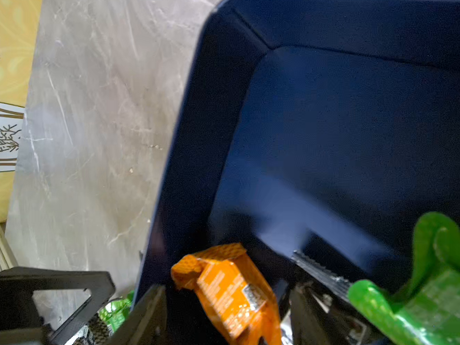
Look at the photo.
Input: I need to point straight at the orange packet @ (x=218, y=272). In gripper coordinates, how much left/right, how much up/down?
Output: left: 4 mm; down: 35 mm
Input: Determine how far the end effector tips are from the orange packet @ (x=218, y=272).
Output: approximately 54 mm
